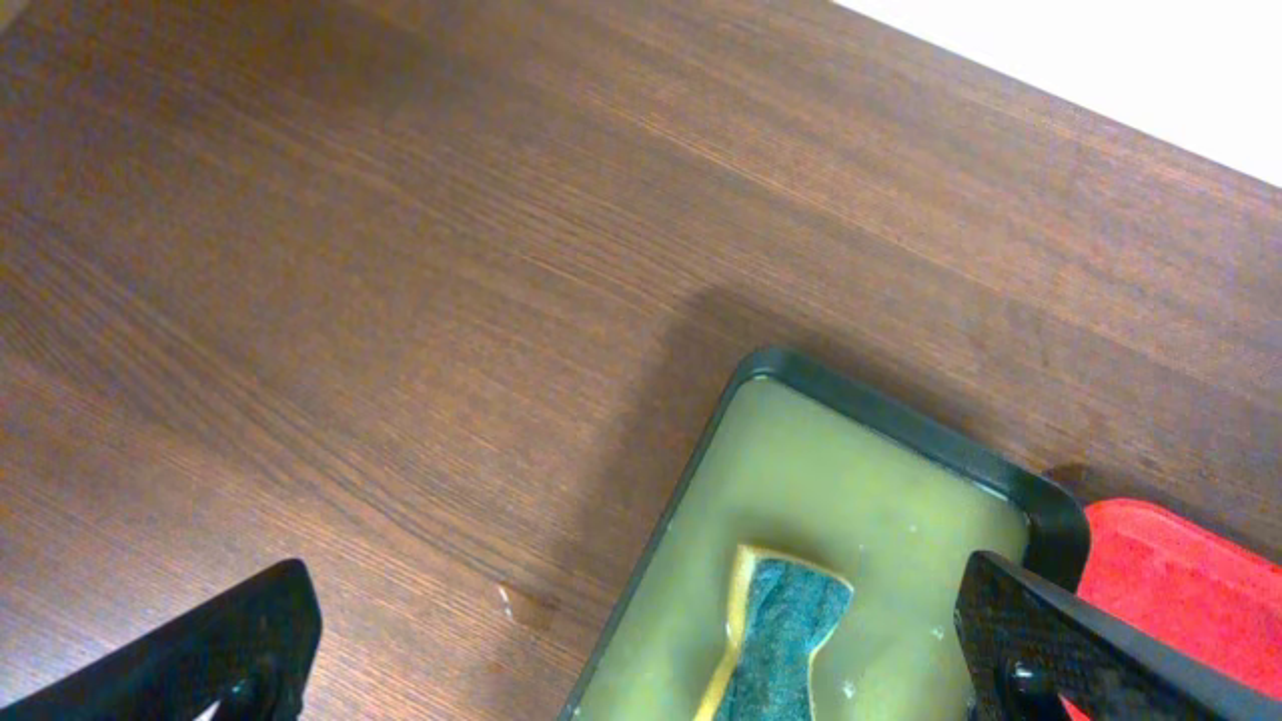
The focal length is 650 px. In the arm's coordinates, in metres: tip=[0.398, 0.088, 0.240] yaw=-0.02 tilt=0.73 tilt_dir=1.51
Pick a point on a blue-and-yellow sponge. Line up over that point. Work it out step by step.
Blue-and-yellow sponge: pixel (782, 641)
Going straight down, the gripper lands at: (622, 557)
Error right in the picture ≈ 0.079 m
Error up in the picture ≈ -0.039 m
Picture right, in the arm's axes = (cos(yaw), sin(yaw)) = (cos(-0.02), sin(-0.02)) = (1.000, -0.020)
Picture up, in the arm's axes = (-sin(yaw), cos(yaw)) = (0.020, 1.000)
Move = error right × picture right + error up × picture up = 0.079 × (1.000, -0.020) + (-0.039) × (0.020, 1.000) = (0.078, -0.041) m
Target = tip + move = (0.398, 0.088) + (0.078, -0.041) = (0.476, 0.047) m
Distance to move = √(0.078² + (-0.041)²) = 0.088 m
Lined up before the move (within 0.02 m)? 0.088 ≥ 0.02, so no
